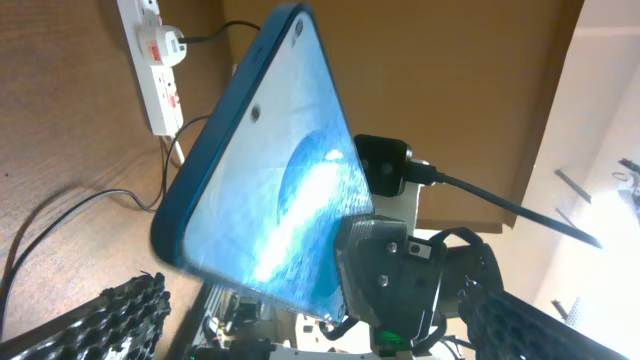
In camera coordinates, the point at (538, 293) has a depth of 2959 mm.
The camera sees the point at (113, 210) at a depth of 395 mm.
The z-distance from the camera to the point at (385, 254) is 197 mm.
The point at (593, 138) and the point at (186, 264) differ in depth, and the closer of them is the point at (186, 264).
